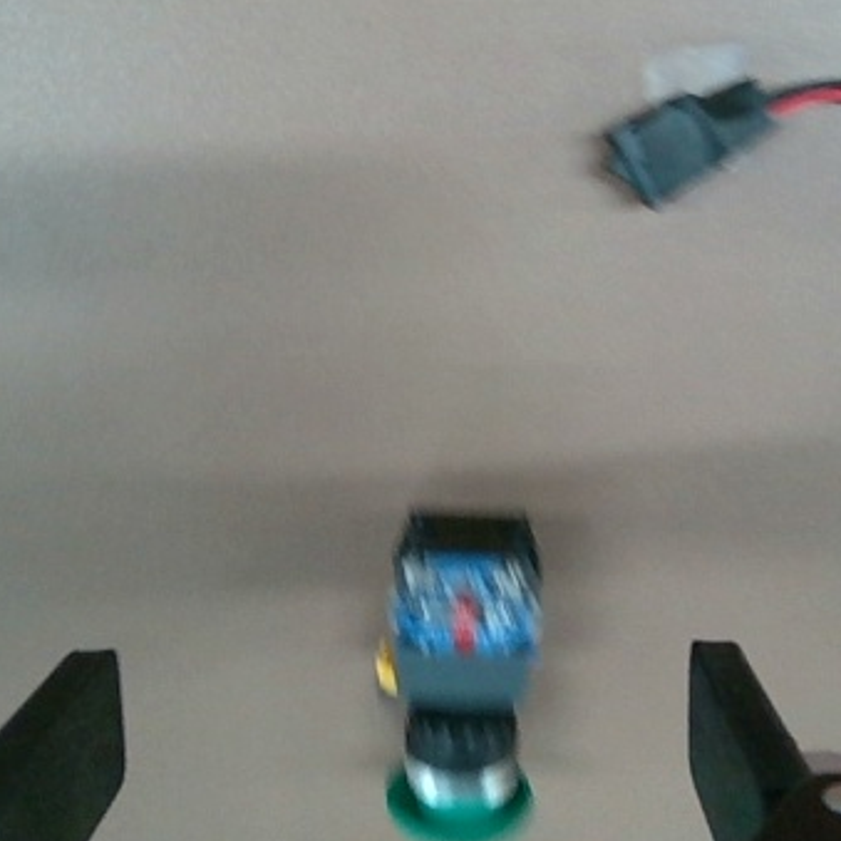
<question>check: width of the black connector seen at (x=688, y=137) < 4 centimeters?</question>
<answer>yes</answer>
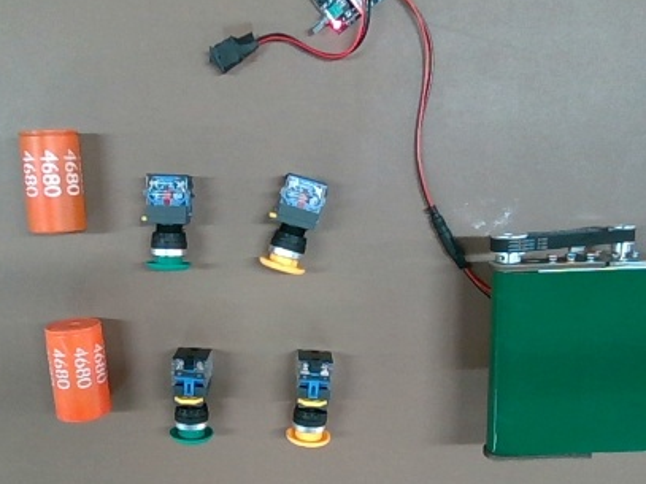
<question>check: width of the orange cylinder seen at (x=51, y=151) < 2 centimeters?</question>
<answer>no</answer>
